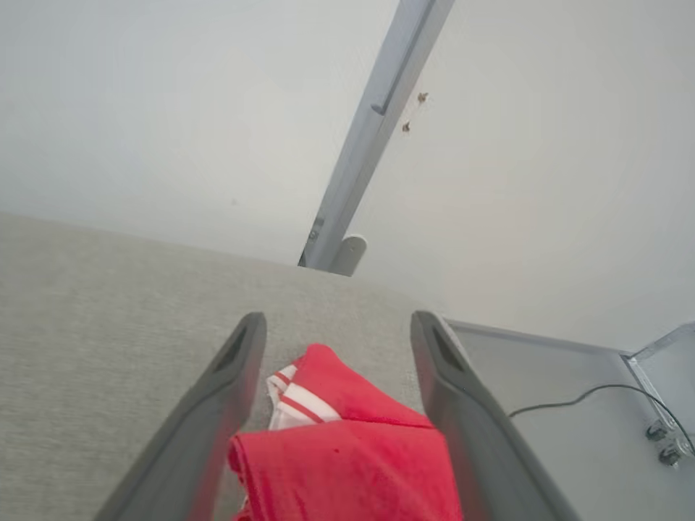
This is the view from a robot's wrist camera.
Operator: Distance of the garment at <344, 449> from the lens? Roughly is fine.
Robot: ~0.19 m
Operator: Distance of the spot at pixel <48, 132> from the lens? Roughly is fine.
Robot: ~0.33 m
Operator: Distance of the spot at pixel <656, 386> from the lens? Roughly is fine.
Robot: ~0.98 m
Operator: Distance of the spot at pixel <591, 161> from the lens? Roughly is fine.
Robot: ~0.56 m
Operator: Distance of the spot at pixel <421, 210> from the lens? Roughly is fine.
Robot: ~0.57 m
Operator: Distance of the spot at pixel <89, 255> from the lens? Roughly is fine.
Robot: ~0.26 m
